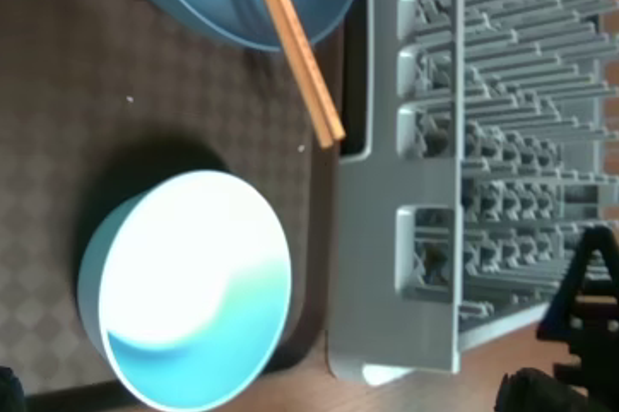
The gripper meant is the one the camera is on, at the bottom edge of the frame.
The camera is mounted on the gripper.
fingertip plane to the brown tray at x=45, y=98 - 19 centimeters.
finger-to-light blue bowl at x=185, y=262 gap - 23 centimeters.
the brown tray at x=45, y=98 L/R of the jaws - Left.
